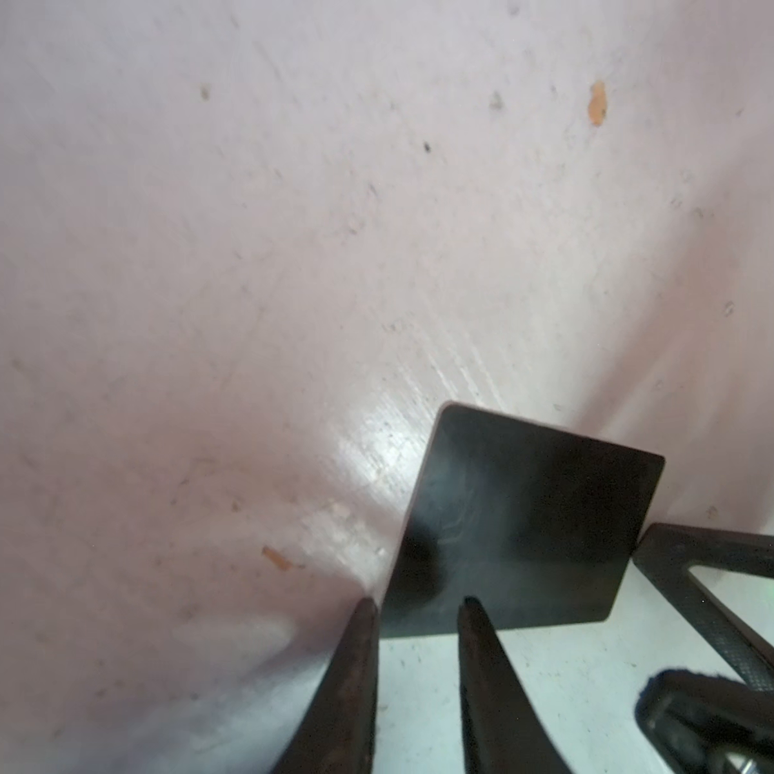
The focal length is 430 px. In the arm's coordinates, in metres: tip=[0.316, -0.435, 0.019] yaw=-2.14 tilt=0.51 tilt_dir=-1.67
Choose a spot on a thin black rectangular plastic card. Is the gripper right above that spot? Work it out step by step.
Thin black rectangular plastic card: pixel (521, 524)
Going straight down, the gripper lands at: (402, 609)
Offset right in the image ≈ 0.033 m
Offset up in the image ≈ 0.012 m
Image right, in the arm's axes = (cos(yaw), sin(yaw)) = (cos(-2.14), sin(-2.14)) = (-0.539, -0.842)
Image up, in the arm's axes = (-sin(yaw), cos(yaw)) = (0.842, -0.539)
Move = offset right · image right + offset up · image up = 0.033 · (-0.539, -0.842) + 0.012 · (0.842, -0.539) = (-0.008, -0.034) m
New position = tip + move = (0.316, -0.435) + (-0.008, -0.034) = (0.308, -0.469) m
Length of the move = √((-0.008)² + (-0.034)²) = 0.035 m
Lined up (within 0.02 m)? 0.035 ≥ 0.02, so no
